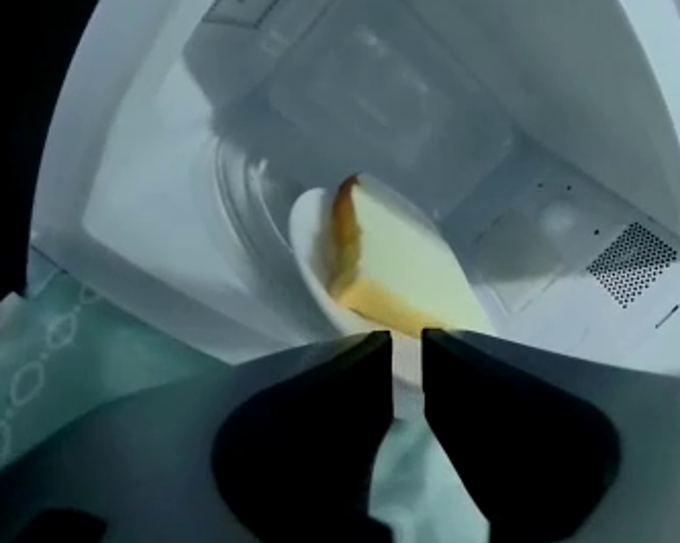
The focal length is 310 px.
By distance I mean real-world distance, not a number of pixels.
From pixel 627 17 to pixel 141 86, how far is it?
15.4 cm

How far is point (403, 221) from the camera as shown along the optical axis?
19.1cm

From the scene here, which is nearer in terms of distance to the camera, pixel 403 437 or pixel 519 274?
pixel 403 437

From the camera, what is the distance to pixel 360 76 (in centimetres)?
27.6

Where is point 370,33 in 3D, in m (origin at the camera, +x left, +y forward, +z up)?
(-0.022, 0.245, 0.234)

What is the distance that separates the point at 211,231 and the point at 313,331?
64mm

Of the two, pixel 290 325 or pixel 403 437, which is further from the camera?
pixel 403 437

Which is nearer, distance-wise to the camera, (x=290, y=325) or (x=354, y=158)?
(x=290, y=325)

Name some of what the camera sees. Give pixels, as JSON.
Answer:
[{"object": "small white plate", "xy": [307, 252]}]

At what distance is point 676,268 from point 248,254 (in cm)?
26.1

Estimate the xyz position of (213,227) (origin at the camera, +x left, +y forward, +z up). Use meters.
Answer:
(0.060, 0.144, 0.019)

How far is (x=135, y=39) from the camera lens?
0.203ft

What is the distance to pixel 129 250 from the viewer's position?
0.111m

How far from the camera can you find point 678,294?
139mm

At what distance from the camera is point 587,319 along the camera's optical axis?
0.186 metres

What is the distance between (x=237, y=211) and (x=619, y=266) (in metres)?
0.258

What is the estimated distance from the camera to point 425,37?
241 millimetres

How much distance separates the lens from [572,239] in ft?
0.705
